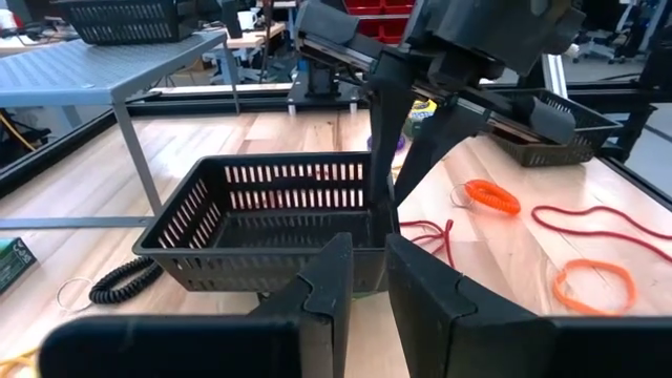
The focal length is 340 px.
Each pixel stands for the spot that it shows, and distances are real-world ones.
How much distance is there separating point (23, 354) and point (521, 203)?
430 millimetres

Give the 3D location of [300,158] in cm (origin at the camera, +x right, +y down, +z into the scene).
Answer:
(-3.1, -2.8, 27.6)

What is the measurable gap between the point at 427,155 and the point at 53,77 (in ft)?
1.12

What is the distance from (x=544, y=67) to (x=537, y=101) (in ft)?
1.35

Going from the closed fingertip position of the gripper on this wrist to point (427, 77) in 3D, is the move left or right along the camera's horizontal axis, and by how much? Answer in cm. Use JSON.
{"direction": "right", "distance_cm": 4.3}

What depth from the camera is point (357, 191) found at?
11.41 inches

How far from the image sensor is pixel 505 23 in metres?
0.15

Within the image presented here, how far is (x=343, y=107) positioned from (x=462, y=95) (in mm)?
402

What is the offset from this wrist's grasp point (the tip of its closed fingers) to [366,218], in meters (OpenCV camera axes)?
(0.014, 0.003, 0.179)

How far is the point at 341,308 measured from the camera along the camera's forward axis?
0.07m

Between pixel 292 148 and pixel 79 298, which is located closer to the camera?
pixel 79 298

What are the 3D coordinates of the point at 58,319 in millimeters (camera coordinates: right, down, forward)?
(-206, 93, 247)

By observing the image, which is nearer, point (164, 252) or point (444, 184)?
point (164, 252)

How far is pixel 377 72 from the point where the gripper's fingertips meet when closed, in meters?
0.12

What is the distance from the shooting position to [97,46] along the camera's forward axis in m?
0.45

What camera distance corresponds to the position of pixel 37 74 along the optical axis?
1.048ft

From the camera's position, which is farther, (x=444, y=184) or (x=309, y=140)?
(x=309, y=140)

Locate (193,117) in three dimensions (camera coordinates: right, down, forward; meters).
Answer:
(-0.254, -0.132, 0.595)

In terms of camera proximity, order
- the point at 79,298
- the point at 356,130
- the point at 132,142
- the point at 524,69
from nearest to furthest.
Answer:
the point at 524,69 < the point at 79,298 < the point at 132,142 < the point at 356,130

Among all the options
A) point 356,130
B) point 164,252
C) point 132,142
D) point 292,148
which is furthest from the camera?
point 356,130

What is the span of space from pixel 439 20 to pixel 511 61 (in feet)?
0.15

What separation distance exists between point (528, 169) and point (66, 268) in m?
0.49

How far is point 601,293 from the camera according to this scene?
25.1cm

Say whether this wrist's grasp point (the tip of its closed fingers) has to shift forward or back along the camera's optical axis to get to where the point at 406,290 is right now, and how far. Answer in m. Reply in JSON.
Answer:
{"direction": "back", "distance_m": 0.027}

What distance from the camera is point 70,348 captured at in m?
0.04

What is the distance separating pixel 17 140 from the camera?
7.235 feet

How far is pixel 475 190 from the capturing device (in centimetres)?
35.4
